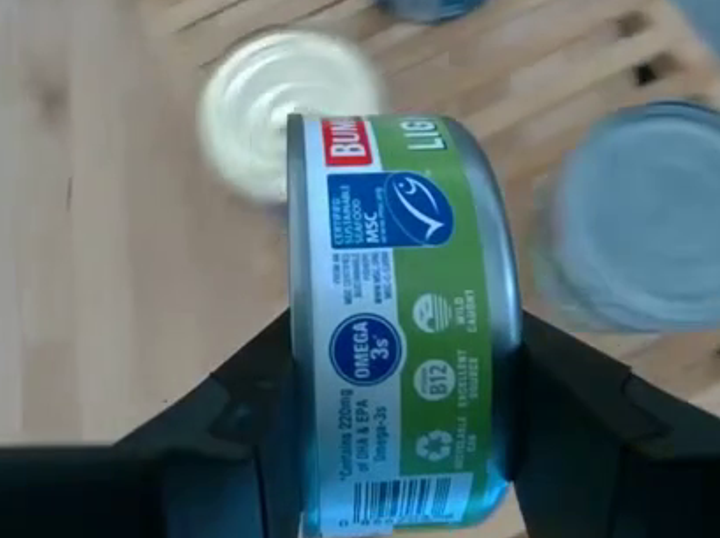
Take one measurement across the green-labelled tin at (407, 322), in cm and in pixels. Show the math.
Actual span ~ 3.3 cm
Endpoints: (293, 328), (518, 318)
Span in the image = sqrt((518 - 293)**2 + (328 - 318)**2) = 225 px
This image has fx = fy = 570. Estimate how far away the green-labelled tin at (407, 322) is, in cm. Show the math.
Distance from the camera = focal length * actual span / span in the image = 570 * 3.3 / 225 = 8.4 cm
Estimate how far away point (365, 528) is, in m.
0.090
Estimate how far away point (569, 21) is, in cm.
30.5
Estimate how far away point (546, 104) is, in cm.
29.2
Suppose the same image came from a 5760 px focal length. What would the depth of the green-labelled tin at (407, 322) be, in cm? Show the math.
Distance from the camera = focal length * actual span / span in the image = 5760 * 3.3 / 225 = 84.5 cm
